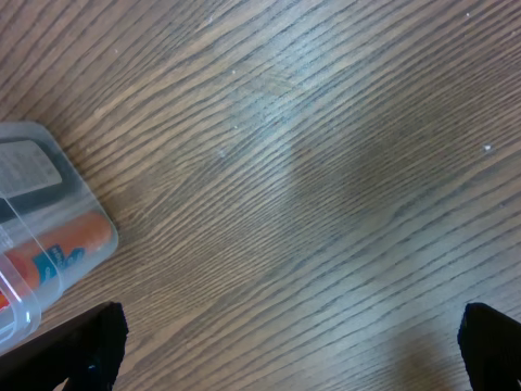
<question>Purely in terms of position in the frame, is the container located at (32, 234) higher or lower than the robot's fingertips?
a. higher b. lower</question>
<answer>a</answer>
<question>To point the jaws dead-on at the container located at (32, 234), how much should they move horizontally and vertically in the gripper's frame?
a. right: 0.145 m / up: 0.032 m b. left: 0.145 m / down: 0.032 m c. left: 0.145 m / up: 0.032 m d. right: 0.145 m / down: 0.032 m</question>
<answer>b</answer>
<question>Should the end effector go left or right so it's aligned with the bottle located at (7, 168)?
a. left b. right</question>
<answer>a</answer>
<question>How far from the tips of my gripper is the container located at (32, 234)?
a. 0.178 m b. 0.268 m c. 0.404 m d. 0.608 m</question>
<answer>a</answer>
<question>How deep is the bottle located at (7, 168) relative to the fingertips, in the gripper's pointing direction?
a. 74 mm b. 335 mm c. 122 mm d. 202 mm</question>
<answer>c</answer>
